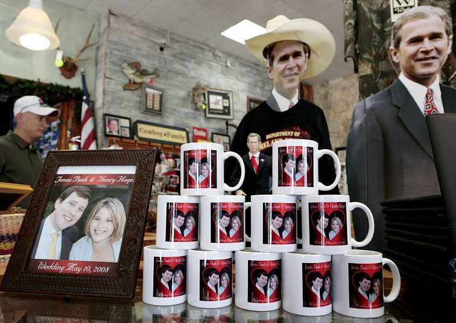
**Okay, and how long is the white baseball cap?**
0.24 meters.

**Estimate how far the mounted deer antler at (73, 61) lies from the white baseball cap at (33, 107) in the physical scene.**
0.89 meters.

